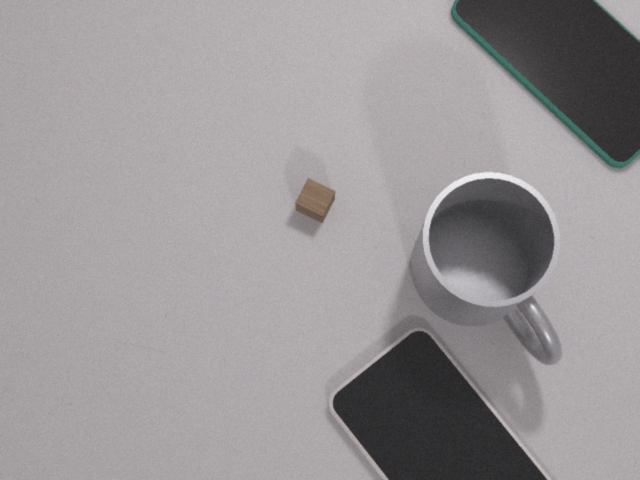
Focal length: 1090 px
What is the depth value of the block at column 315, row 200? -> 628 millimeters
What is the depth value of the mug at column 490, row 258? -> 637 millimeters
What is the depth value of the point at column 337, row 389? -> 618 millimeters
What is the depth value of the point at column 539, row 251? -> 602 millimeters
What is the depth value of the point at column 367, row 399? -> 616 millimeters
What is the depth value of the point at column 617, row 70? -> 657 millimeters
